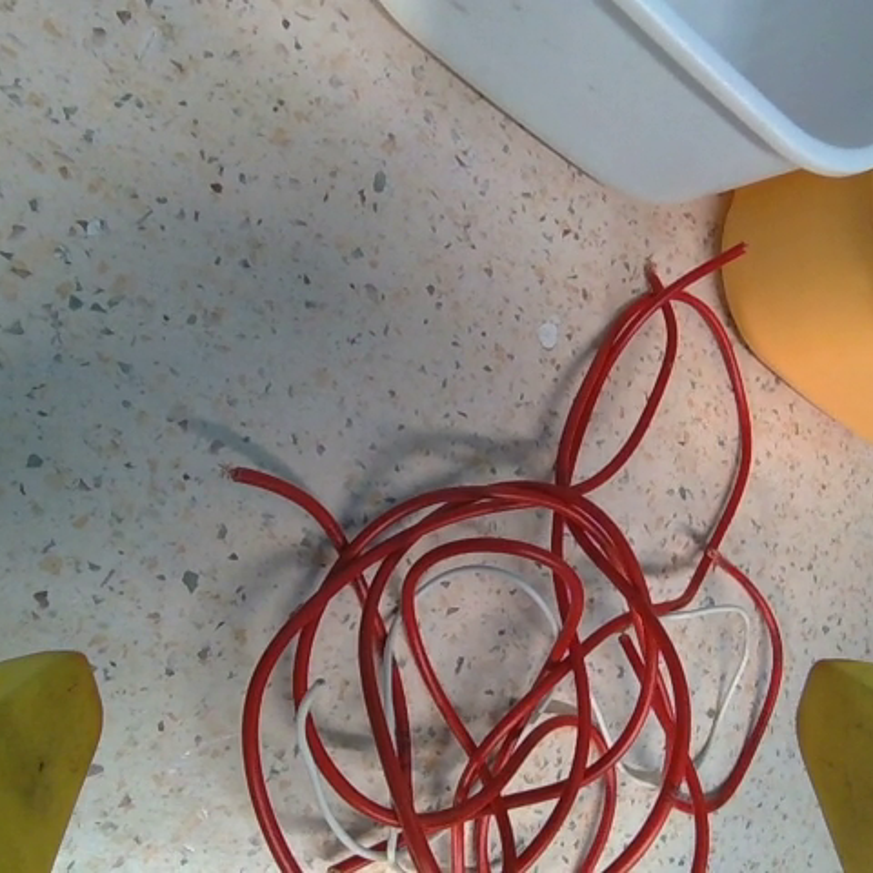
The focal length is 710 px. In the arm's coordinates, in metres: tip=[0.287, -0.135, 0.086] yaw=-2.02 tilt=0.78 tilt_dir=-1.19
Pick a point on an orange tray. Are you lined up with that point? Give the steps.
Orange tray: pixel (837, 328)
Spot straight below the gripper: (257, 612)
Offset right in the picture ≈ 0.157 m
Offset up in the picture ≈ 0.075 m
Picture right, in the arm's axes = (cos(yaw), sin(yaw)) = (cos(-2.02), sin(-2.02)) = (-0.434, -0.901)
Picture up, in the arm's axes = (-sin(yaw), cos(yaw)) = (0.901, -0.434)
Move = offset right × picture right + offset up × picture up = 0.157 × (-0.434, -0.901) + 0.075 × (0.901, -0.434) = (-0.001, -0.174) m
Goal = tip + move = (0.287, -0.135) + (-0.001, -0.174) = (0.286, -0.309) m
Length of the move = √((-0.001)² + (-0.174)²) = 0.174 m
Lined up (within 0.02 m)? 0.174 ≥ 0.02, so no
